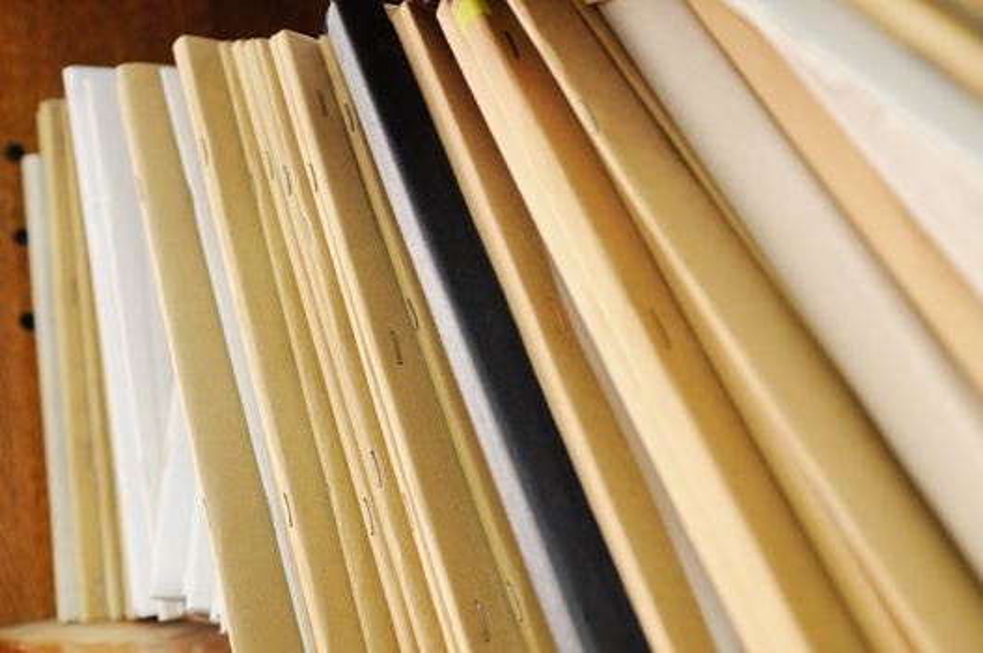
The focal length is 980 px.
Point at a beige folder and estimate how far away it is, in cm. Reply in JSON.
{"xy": [71, 357], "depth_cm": 55.8}
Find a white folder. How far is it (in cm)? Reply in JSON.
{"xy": [124, 318], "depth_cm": 50.2}
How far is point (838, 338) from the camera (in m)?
0.284
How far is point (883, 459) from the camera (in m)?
0.279
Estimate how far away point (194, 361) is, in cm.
43.3
